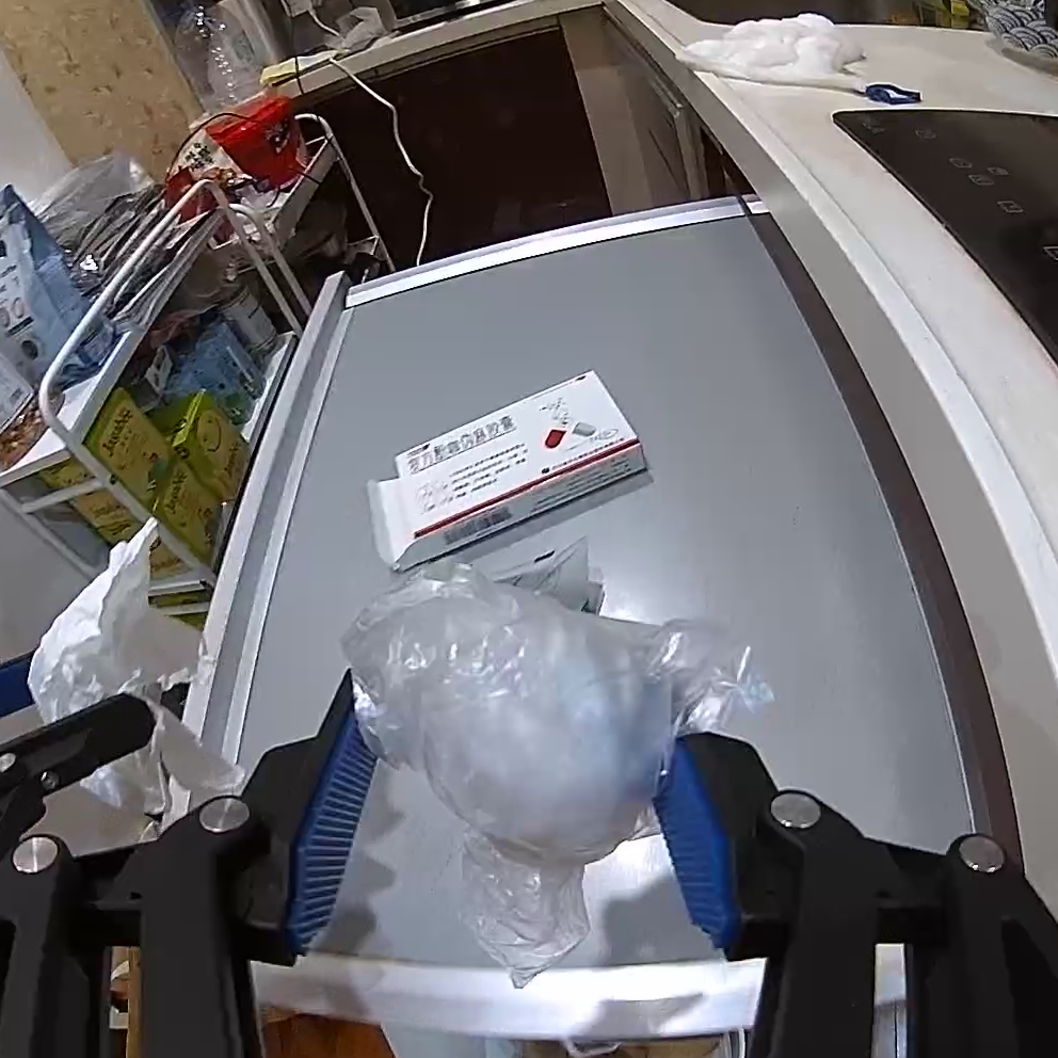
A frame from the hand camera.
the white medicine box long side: 155 mm
